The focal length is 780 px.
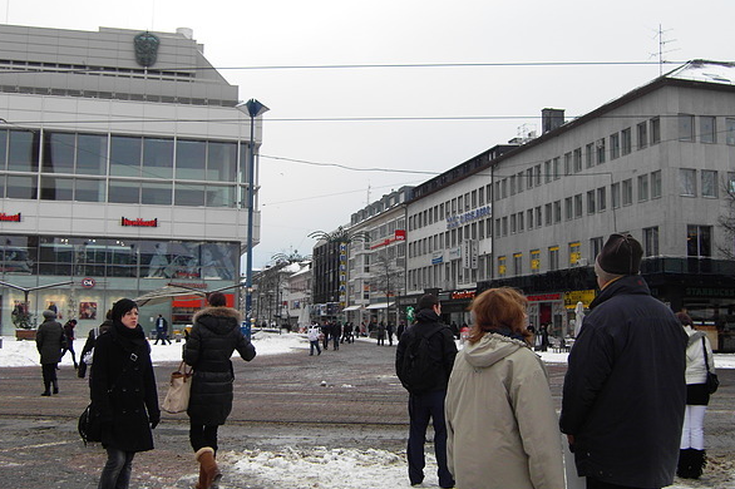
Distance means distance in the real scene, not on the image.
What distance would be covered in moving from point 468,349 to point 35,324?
46.2m

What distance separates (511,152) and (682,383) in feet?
196

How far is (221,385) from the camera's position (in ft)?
23.0

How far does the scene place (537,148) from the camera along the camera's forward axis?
58657mm

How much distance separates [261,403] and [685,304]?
35.5 meters

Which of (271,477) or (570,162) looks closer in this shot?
(271,477)

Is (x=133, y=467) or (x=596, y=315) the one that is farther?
(x=133, y=467)

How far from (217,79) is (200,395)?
5265cm

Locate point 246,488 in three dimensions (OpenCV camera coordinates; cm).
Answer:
(-111, 224, 709)

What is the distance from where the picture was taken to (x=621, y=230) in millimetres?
49189

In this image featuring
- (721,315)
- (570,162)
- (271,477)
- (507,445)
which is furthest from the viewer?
(570,162)

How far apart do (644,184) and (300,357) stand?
23.9 metres

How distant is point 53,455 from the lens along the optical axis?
873 centimetres

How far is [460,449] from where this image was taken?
3.68m

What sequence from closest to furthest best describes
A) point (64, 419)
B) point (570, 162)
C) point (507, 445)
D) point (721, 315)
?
point (507, 445) < point (64, 419) < point (721, 315) < point (570, 162)

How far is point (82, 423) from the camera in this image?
334 inches

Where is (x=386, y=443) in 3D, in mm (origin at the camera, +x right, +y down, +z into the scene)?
(252, 2584, 10104)

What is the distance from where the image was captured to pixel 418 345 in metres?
7.31

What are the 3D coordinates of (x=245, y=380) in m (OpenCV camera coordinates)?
(-3.43, 3.82, 21.72)

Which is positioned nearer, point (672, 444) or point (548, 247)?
point (672, 444)

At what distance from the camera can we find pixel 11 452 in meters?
8.94

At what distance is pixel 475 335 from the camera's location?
12.5 ft

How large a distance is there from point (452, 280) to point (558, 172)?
2073 cm
